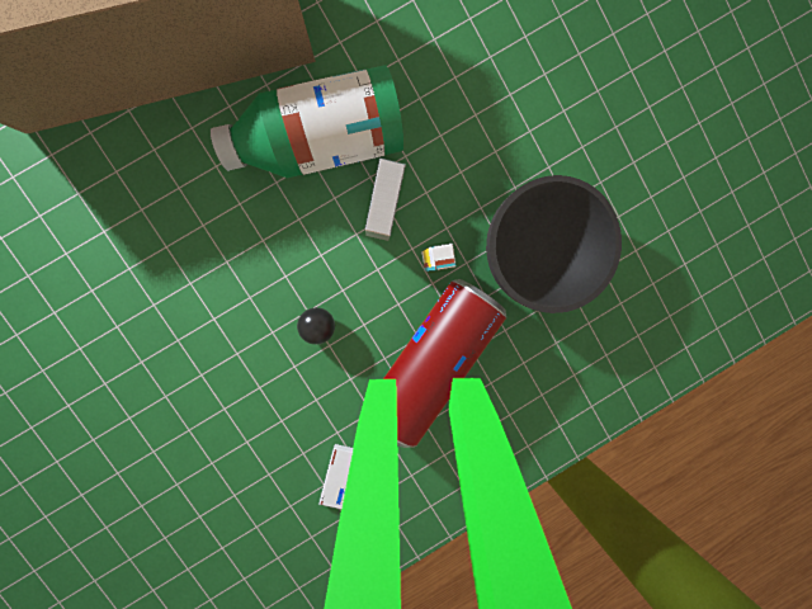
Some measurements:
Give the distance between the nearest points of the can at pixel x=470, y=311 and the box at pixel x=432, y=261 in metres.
0.011 m

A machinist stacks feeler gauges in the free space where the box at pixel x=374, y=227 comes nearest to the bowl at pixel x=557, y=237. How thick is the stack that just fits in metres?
0.074 m

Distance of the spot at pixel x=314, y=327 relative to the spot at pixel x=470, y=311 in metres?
0.121 m

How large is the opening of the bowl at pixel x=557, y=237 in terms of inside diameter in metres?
0.096 m

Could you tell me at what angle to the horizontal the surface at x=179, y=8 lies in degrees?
90°

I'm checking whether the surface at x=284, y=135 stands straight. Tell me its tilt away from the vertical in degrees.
69°

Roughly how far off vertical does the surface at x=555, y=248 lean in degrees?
90°

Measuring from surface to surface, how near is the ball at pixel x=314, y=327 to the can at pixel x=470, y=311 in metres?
0.055 m

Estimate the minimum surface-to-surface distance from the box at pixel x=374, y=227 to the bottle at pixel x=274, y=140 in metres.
0.006 m

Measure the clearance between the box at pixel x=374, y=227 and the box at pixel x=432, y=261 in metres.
0.030 m

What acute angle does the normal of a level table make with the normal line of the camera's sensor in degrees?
6°

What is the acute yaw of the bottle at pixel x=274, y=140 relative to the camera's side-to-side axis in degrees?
14°

